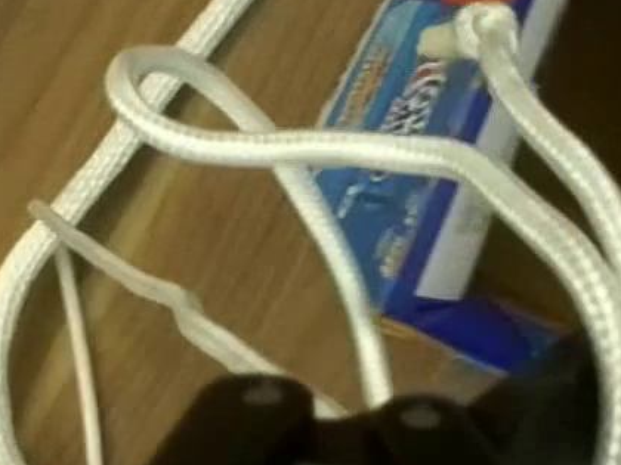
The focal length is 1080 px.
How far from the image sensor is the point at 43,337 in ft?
1.611

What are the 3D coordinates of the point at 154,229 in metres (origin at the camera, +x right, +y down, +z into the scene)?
(-0.068, -0.001, 0.487)

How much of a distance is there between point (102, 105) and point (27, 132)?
3.3 cm

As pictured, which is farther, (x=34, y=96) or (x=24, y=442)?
(x=24, y=442)

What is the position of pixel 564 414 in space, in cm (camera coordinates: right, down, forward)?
(2.9, 2.1, 12.3)

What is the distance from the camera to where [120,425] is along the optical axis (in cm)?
50.6

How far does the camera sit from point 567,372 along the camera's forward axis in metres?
0.137

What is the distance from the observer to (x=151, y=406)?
1.660ft

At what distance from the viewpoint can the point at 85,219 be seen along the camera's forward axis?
0.482 metres

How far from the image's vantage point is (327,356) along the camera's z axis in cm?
51.4

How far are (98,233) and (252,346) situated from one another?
8.6 centimetres

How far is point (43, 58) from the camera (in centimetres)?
46.3

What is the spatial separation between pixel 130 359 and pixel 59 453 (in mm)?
54

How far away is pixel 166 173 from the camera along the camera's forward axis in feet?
1.582
